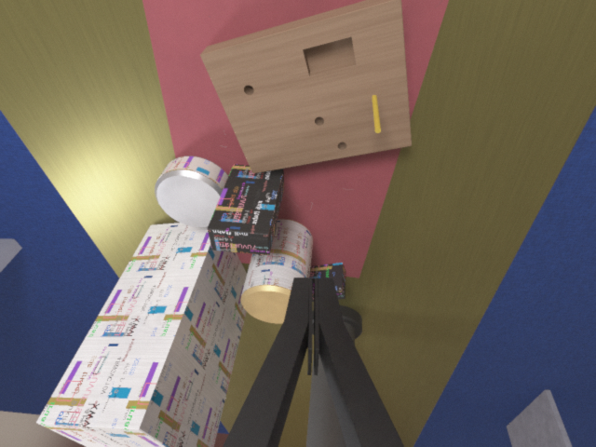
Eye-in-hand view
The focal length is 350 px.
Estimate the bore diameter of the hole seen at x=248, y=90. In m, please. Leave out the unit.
0.01
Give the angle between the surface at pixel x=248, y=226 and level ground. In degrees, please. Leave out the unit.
90
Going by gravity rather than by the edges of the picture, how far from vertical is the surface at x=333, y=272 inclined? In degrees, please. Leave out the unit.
0
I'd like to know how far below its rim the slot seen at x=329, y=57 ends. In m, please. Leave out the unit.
0.01
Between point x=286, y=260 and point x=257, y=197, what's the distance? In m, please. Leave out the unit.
0.08
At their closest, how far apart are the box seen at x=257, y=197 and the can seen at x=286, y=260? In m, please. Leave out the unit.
0.05
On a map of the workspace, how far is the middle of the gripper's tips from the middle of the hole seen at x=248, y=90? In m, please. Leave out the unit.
0.08
